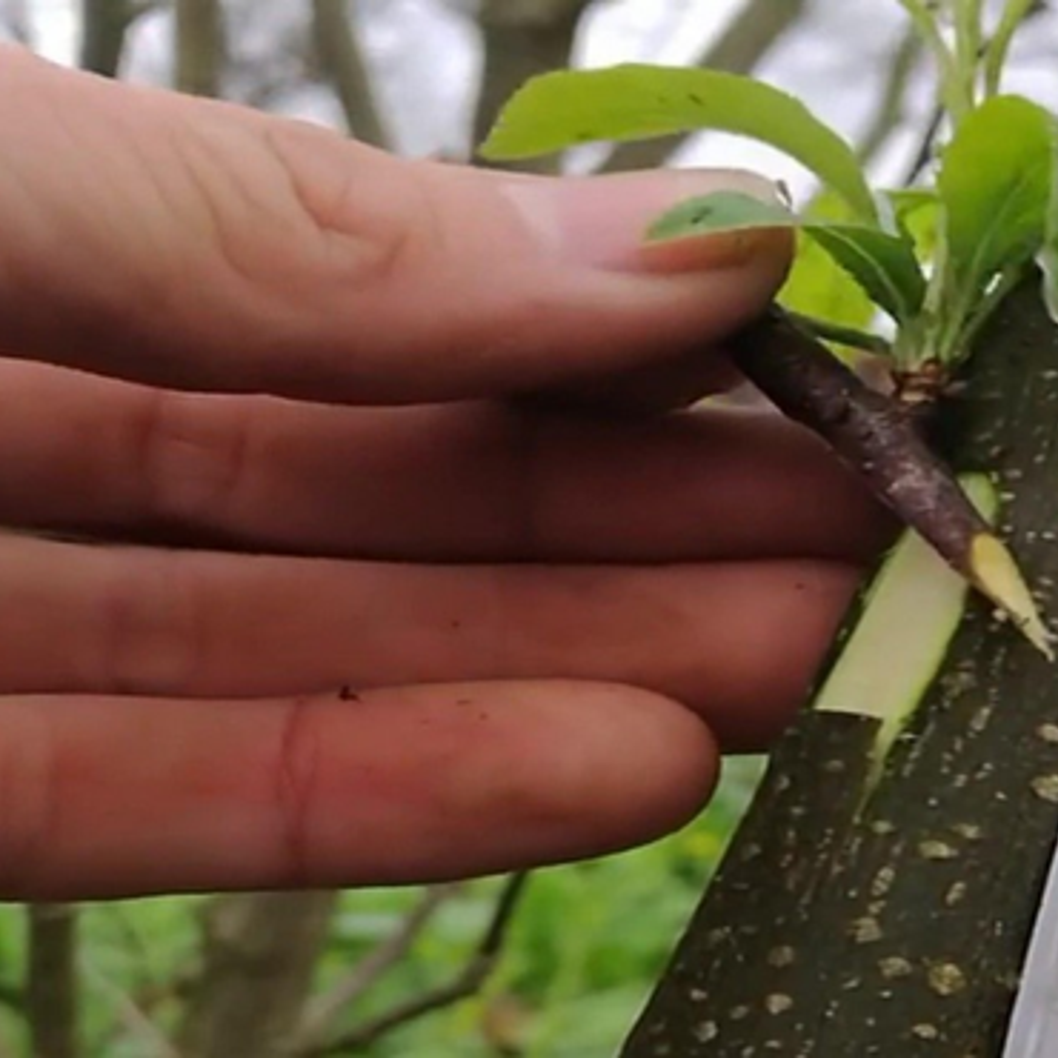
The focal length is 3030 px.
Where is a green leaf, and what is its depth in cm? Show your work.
Location: (673, 115)
Edge pixels: (510, 98), (856, 152)
Apparent size = sqrt((856 - 510)^2 + (152 - 98)^2) = 350 px
Real size ≈ 3.6 cm
Distance = focal length * real size / apparent size = 3030 * 3.6 / 350 = 31.2 cm
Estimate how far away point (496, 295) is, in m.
0.334
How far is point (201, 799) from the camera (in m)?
0.385
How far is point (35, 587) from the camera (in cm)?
40.5
